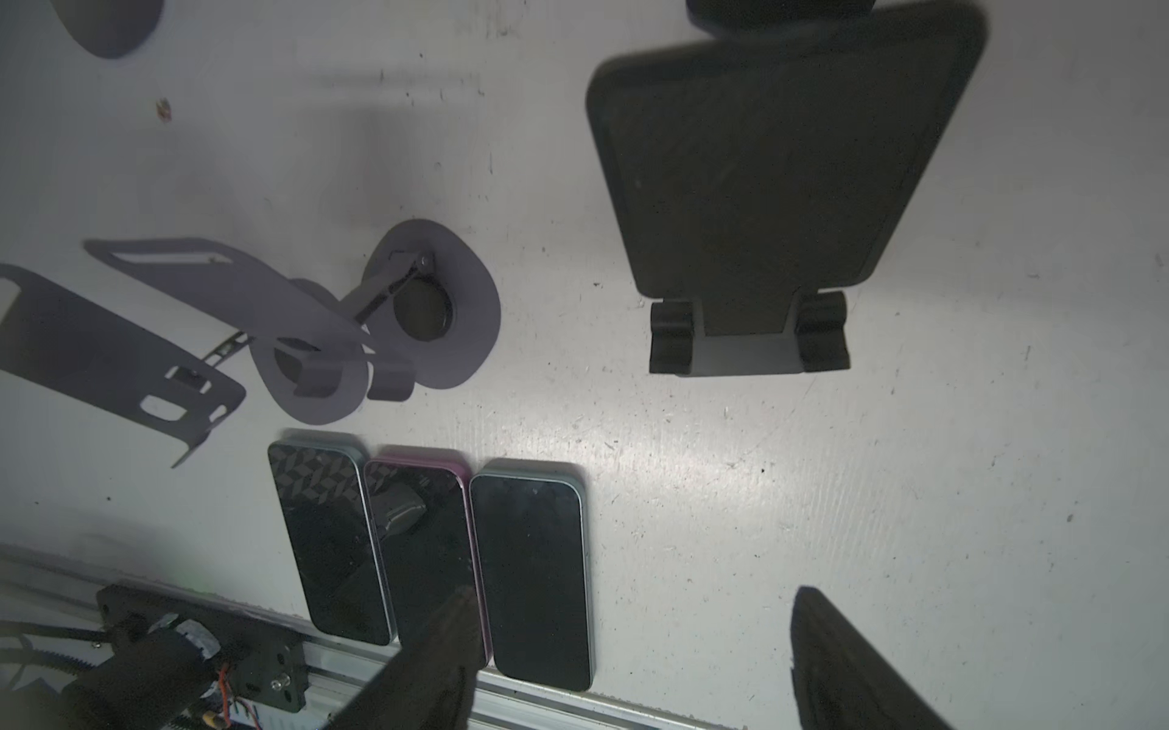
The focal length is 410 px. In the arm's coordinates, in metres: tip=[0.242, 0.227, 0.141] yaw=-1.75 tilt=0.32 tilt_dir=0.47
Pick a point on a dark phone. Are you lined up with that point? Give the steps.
Dark phone: pixel (420, 505)
Going straight down, the gripper lands at: (661, 428)
Error right in the picture ≈ -0.150 m
Error up in the picture ≈ -0.057 m
Picture right, in the arm's axes = (cos(yaw), sin(yaw)) = (cos(-1.75), sin(-1.75)) = (-0.178, -0.984)
Picture up, in the arm's axes = (-sin(yaw), cos(yaw)) = (0.984, -0.178)
Move = error right × picture right + error up × picture up = -0.150 × (-0.178, -0.984) + (-0.057) × (0.984, -0.178) = (-0.029, 0.158) m
New position = tip + move = (0.242, 0.227) + (-0.029, 0.158) = (0.213, 0.385) m
Length of the move = √((-0.029)² + 0.158²) = 0.161 m
Lined up (within 0.02 m)? 0.161 ≥ 0.02, so no
